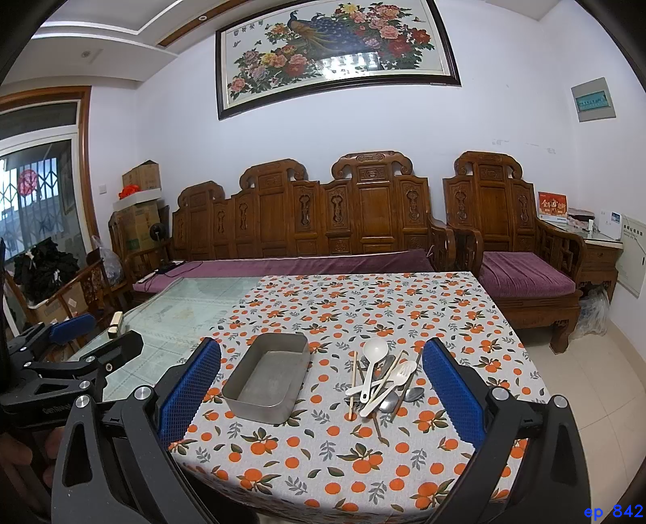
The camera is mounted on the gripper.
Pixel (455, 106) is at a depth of 1194 mm.
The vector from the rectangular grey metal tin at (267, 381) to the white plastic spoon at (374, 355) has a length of 232 mm.
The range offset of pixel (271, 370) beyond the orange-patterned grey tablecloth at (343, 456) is 202 mm.
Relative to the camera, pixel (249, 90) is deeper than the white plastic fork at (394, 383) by 1047 mm.
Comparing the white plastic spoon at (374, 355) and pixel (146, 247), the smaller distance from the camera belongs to the white plastic spoon at (374, 355).
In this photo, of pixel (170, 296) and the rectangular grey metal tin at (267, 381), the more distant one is pixel (170, 296).
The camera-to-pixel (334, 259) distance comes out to 1517 mm.
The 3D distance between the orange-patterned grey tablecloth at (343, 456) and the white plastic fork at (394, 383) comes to 176 mm.
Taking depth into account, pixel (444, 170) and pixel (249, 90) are 1529 mm apart.
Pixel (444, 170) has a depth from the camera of 1376 mm.
